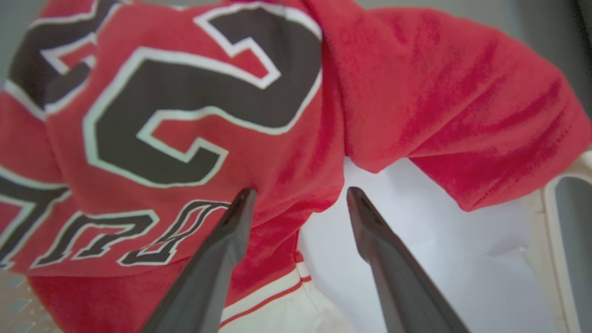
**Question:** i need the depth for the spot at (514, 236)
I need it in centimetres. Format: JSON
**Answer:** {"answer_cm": 24.5}

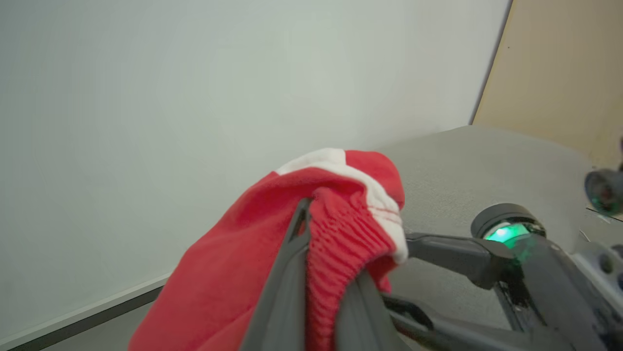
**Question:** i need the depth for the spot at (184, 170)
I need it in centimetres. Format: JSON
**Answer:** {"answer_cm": 55.1}

